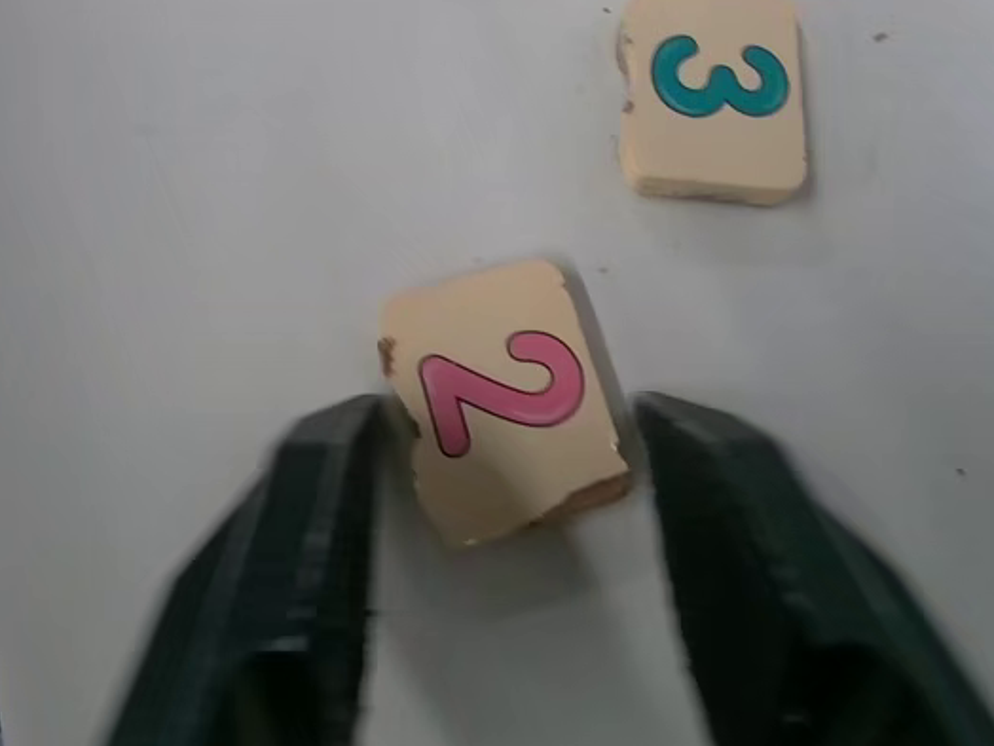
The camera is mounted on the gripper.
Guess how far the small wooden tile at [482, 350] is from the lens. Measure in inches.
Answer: 4.0
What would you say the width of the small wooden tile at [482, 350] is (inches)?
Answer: 1.0
